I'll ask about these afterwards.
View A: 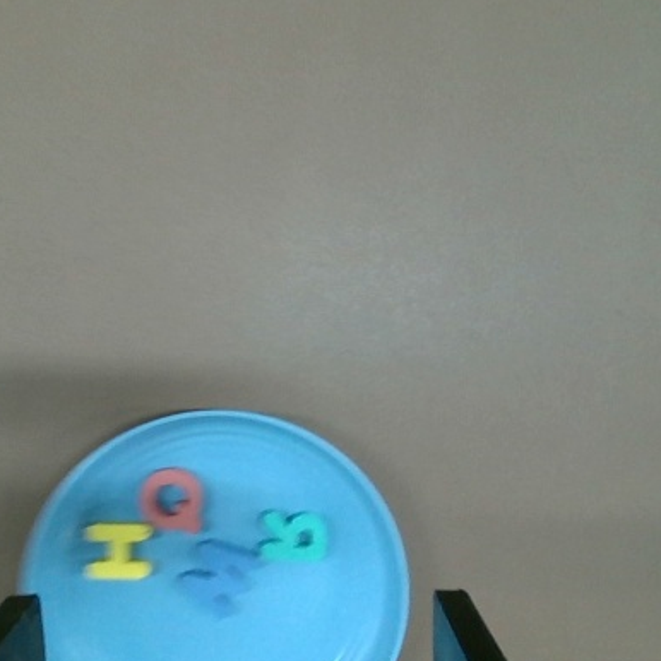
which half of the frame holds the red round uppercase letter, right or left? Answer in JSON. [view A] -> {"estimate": "left"}
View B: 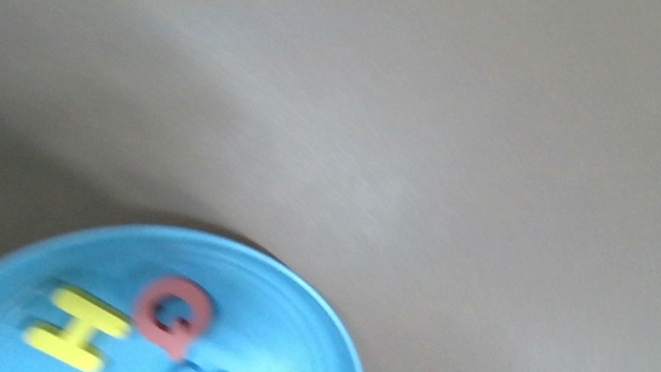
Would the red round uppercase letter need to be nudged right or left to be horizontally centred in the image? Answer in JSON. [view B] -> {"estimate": "right"}
